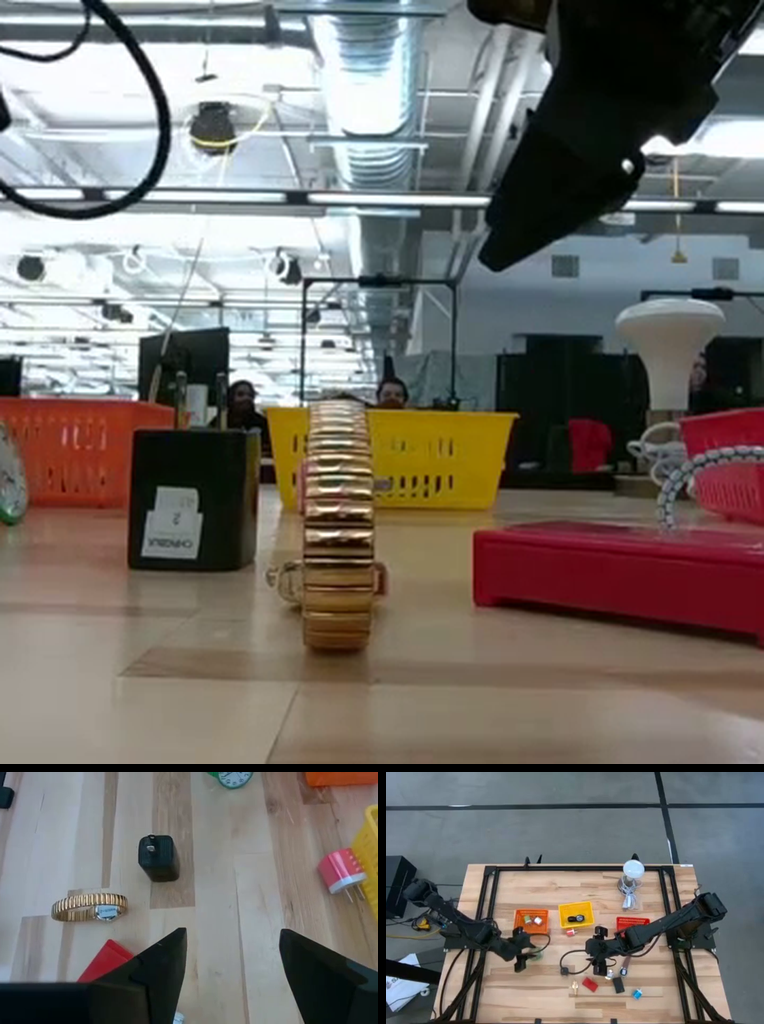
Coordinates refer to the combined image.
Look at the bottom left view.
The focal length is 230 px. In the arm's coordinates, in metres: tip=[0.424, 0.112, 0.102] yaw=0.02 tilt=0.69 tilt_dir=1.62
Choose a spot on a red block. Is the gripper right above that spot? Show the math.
Red block: pixel (108, 961)
Where the gripper would land: (226, 958)
Error right in the image ≈ -0.105 m
Error up in the image ≈ -0.004 m
Image right, in the arm's axes = (cos(yaw), sin(yaw)) = (cos(0.02), sin(0.02)) = (1.000, 0.020)
Image up, in the arm's axes = (-sin(yaw), cos(yaw)) = (-0.020, 1.000)
Move = error right × image right + error up × image up = -0.105 × (1.000, 0.020) + (-0.004) × (-0.020, 1.000) = (-0.105, -0.006) m
Target = tip + move = (0.424, 0.112) + (-0.105, -0.006) = (0.319, 0.106) m
Length of the move = √((-0.105)² + (-0.006)²) = 0.105 m
Lined up (within 0.02 m)? 0.105 ≥ 0.02, so no
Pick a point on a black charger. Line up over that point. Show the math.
Black charger: pixel (157, 858)
Where the gripper would land: (226, 958)
Error right in the image ≈ -0.061 m
Error up in the image ≈ 0.084 m
Image right, in the arm's axes = (cos(yaw), sin(yaw)) = (cos(0.02), sin(0.02)) = (1.000, 0.020)
Image up, in the arm's axes = (-sin(yaw), cos(yaw)) = (-0.020, 1.000)
Move = error right × image right + error up × image up = -0.061 × (1.000, 0.020) + 0.084 × (-0.020, 1.000) = (-0.063, 0.083) m
Target = tip + move = (0.424, 0.112) + (-0.063, 0.083) = (0.361, 0.195) m
Length of the move = √((-0.063)² + 0.083²) = 0.104 m
Lined up already (within 0.02 m)? 0.104 ≥ 0.02, so no
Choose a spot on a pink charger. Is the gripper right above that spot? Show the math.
Pink charger: pixel (341, 871)
Where the gripper would land: (226, 958)
Error right in the image ≈ 0.108 m
Error up in the image ≈ 0.077 m
Image right, in the arm's axes = (cos(yaw), sin(yaw)) = (cos(0.02), sin(0.02)) = (1.000, 0.020)
Image up, in the arm's axes = (-sin(yaw), cos(yaw)) = (-0.020, 1.000)
Move = error right × image right + error up × image up = 0.108 × (1.000, 0.020) + 0.077 × (-0.020, 1.000) = (0.106, 0.079) m
Target = tip + move = (0.424, 0.112) + (0.106, 0.079) = (0.530, 0.191) m
Length of the move = √(0.106² + 0.079²) = 0.132 m
Lined up (within 0.02 m)? 0.132 ≥ 0.02, so no
